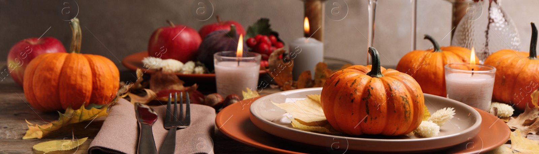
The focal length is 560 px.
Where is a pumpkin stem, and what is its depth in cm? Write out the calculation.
Position in the image: (75, 36)
Endpoints: (75, 18), (75, 52)
Apparent size = 52 - 18 = 34 px
Physical size: about 4.1 cm
Distance from the camera = focal length * physical size / apparent size = 560 * 4.1 / 34 = 67.5 cm
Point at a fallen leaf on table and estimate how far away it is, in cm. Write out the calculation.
Position in the image: (64, 120)
Endpoints: (23, 136), (107, 106)
Apparent size = sqrt((107 - 23)^2 + (136 - 106)^2) = 89 px
Physical size: about 9.1 cm
Distance from the camera = focal length * physical size / apparent size = 560 * 9.1 / 89 = 57.3 cm
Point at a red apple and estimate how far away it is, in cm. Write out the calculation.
Position in the image: (29, 54)
Endpoints: (1, 73), (55, 38)
Apparent size = sqrt((55 - 1)^2 + (73 - 38)^2) = 64 px
Physical size: about 8.8 cm
Distance from the camera = focal length * physical size / apparent size = 560 * 8.8 / 64 = 77.0 cm
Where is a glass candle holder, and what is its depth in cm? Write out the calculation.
Position in the image: (470, 83)
Endpoints: (445, 72), (492, 94)
Apparent size = sqrt((492 - 445)^2 + (94 - 72)^2) = 52 px
Physical size: about 5.5 cm
Distance from the camera = focal length * physical size / apparent size = 560 * 5.5 / 52 = 59.2 cm
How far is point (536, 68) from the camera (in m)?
0.607
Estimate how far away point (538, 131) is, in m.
0.550
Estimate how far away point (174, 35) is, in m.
0.878
